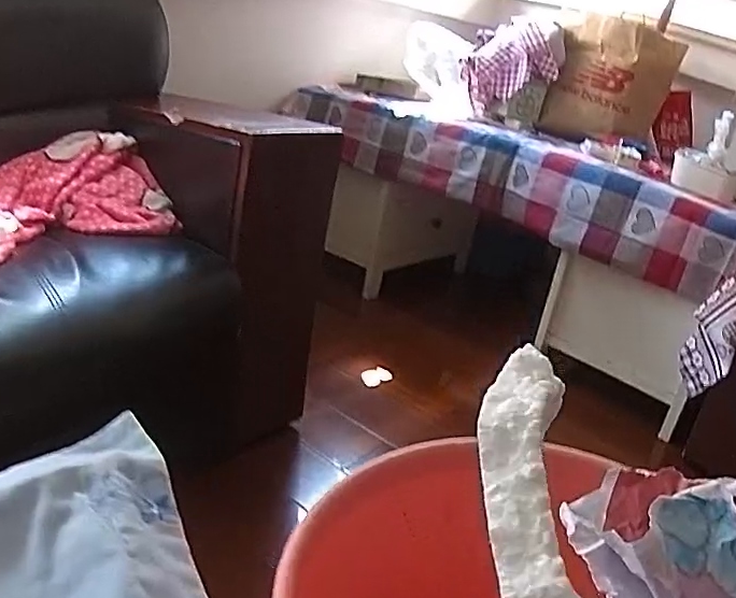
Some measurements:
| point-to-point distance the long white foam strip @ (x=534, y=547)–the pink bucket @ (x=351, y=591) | 172 millimeters |
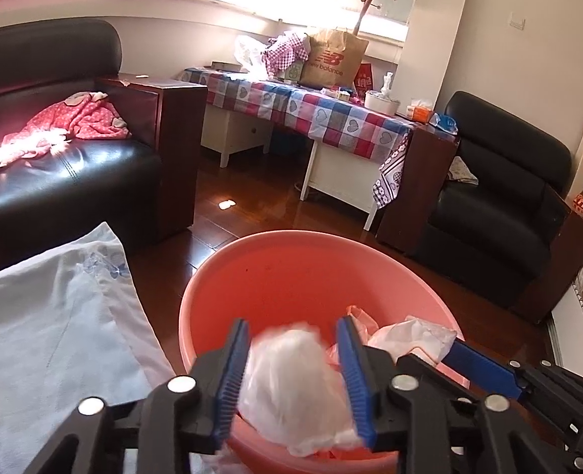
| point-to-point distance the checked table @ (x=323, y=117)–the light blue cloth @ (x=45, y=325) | 1287 millimeters |
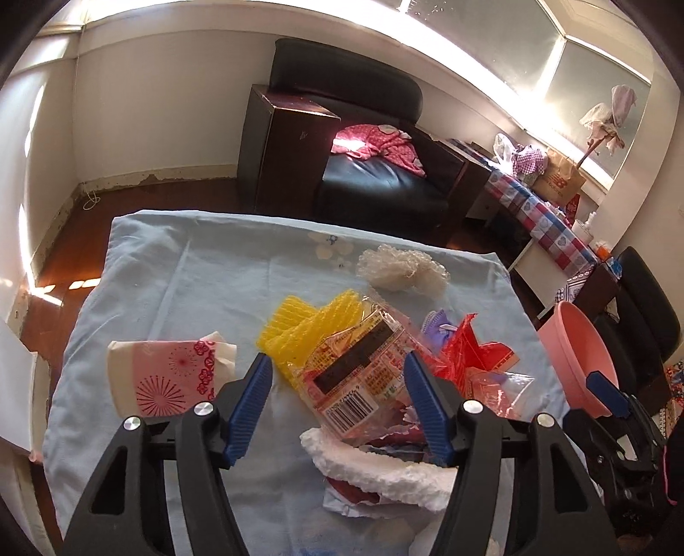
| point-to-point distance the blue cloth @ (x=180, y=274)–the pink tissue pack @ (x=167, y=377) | 113 millimeters |
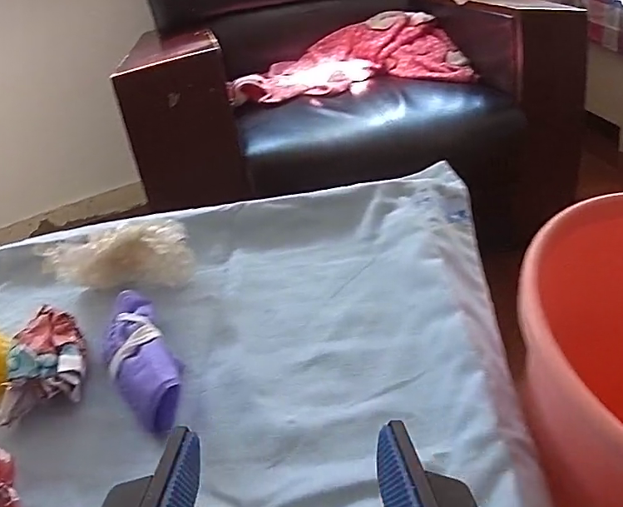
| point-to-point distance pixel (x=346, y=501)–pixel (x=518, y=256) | 1009 millimeters |
